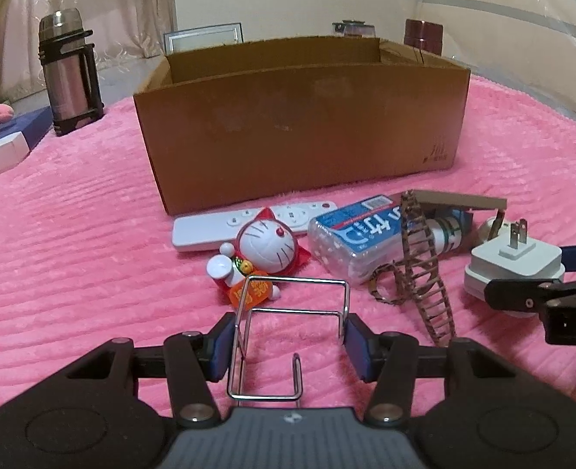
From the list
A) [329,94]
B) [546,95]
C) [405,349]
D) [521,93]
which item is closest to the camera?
[405,349]

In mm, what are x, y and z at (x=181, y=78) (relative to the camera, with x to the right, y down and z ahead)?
(-149, -218, 399)

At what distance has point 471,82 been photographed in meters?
0.80

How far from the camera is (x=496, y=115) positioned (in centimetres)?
55.7

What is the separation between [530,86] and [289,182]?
125.3 centimetres

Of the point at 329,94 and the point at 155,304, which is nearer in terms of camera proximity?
the point at 155,304

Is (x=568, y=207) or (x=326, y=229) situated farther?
(x=568, y=207)

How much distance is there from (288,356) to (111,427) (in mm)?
143

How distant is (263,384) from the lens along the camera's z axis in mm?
170

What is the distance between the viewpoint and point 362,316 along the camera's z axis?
0.666 ft

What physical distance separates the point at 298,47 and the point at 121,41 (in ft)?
6.00

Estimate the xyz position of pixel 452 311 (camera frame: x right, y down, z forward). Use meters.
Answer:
(0.114, 0.053, 0.200)

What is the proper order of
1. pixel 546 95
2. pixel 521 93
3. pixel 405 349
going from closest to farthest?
1. pixel 405 349
2. pixel 521 93
3. pixel 546 95

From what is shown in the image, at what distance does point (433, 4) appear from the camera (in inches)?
48.87

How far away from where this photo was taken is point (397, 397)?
65 mm

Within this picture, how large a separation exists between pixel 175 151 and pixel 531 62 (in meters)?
1.36

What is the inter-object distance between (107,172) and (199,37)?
567mm

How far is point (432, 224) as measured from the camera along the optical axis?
24.3 centimetres

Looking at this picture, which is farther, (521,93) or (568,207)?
(521,93)

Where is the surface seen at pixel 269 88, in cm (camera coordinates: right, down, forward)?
(-1.5, -12.0, 24.8)

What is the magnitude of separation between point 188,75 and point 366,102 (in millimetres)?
264

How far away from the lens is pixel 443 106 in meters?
0.29

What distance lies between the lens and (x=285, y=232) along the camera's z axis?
0.22 m
